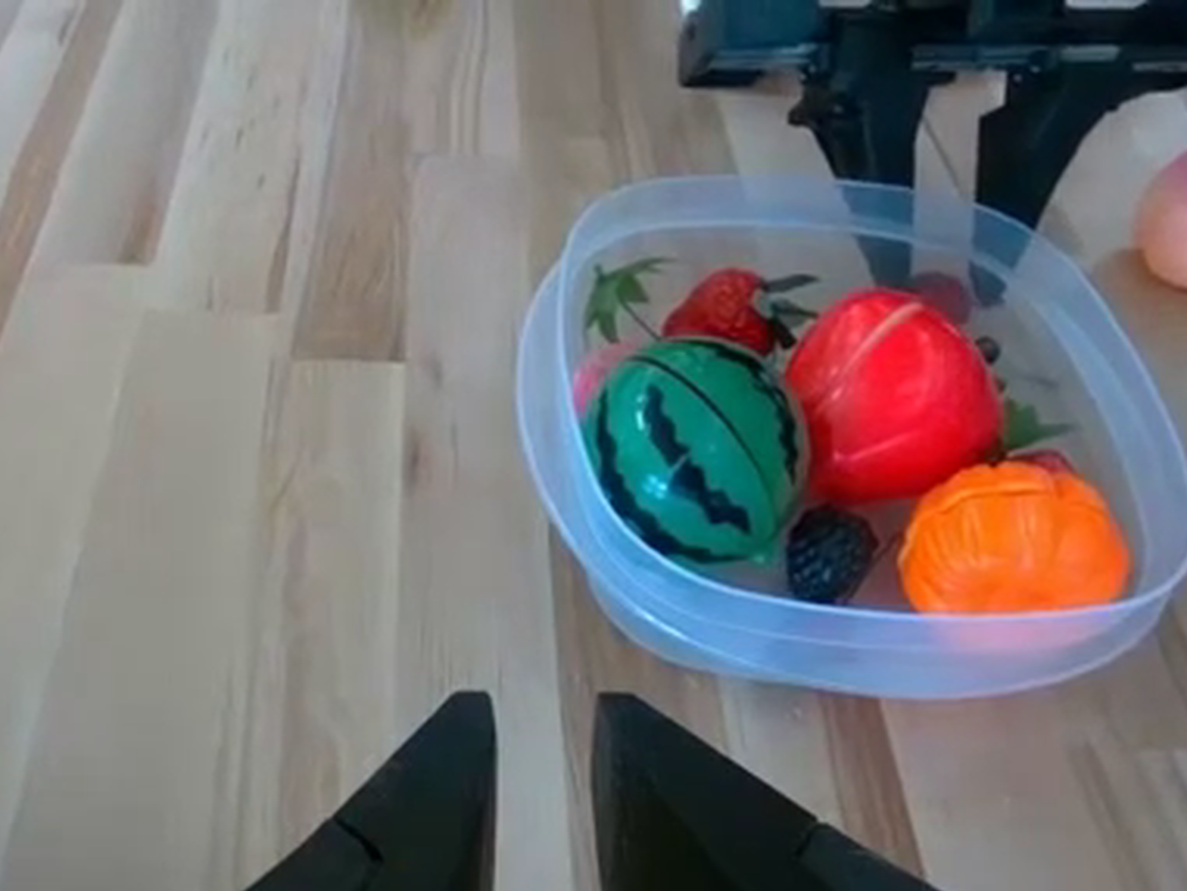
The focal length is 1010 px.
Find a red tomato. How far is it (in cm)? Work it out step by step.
Position in the image: (889, 394)
Edge pixels: (868, 291), (919, 493)
Span in the image = √((919 - 868)² + (493 - 291)²) = 208 px
Physical span ≈ 5.4 cm
Distance = focal length · physical span / span in the image = 1010 · 5.4 / 208 = 26.2 cm
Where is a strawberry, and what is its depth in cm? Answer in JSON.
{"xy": [718, 306], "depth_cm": 30.2}
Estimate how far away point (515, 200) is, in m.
0.387
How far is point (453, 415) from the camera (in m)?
0.322
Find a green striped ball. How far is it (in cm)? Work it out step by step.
Position in the image: (693, 447)
Edge pixels: (686, 336), (696, 567)
Span in the image = √((696 - 686)² + (567 - 336)²) = 231 px
Physical span ≈ 5.7 cm
Distance = focal length · physical span / span in the image = 1010 · 5.7 / 231 = 24.9 cm
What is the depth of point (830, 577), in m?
0.263
